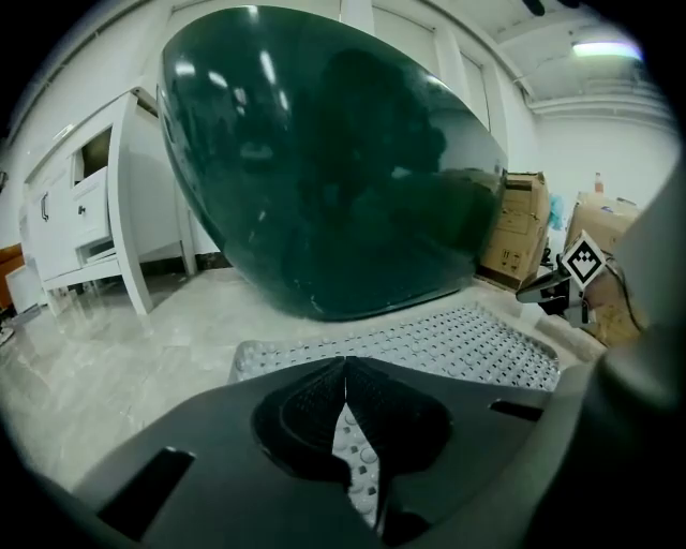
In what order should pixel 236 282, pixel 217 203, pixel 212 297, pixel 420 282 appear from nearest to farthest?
pixel 217 203, pixel 420 282, pixel 212 297, pixel 236 282

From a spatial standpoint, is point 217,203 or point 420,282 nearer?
point 217,203

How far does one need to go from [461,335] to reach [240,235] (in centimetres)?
52.2

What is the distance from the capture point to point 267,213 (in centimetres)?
23.7

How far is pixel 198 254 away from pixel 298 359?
868 millimetres

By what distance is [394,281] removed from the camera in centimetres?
37.8

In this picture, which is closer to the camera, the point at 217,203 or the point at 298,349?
the point at 217,203

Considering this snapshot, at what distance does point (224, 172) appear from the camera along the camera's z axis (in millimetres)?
193

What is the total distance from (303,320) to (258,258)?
0.625 feet

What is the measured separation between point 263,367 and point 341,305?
20.4 cm

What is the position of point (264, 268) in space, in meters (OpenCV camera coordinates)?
(-0.154, -0.014, 0.302)

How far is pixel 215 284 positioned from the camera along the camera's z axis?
0.579 m

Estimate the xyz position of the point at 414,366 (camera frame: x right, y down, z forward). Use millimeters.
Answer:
(132, 167, 261)

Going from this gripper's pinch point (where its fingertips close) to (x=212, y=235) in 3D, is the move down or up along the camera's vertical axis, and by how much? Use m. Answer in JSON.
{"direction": "up", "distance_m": 0.138}

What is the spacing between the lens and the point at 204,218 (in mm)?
256

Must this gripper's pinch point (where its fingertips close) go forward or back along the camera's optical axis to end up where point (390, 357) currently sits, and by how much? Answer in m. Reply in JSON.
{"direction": "forward", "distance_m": 0.174}

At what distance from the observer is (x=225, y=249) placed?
29.7 centimetres

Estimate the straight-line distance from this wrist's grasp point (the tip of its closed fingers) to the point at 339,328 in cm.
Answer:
27.5

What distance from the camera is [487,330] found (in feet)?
1.067

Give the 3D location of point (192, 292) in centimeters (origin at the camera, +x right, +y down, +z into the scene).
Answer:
(-59.5, 6.6, 50.7)

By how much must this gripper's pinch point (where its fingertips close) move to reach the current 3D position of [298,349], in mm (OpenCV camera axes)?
(-94, 92, 189)

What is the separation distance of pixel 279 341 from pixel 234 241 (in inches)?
8.74

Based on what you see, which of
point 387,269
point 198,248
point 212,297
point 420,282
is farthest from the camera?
point 198,248

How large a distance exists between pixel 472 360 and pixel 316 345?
319 millimetres

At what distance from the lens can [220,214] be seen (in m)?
0.241

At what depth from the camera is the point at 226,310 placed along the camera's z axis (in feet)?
1.363

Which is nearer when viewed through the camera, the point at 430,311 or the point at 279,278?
the point at 279,278
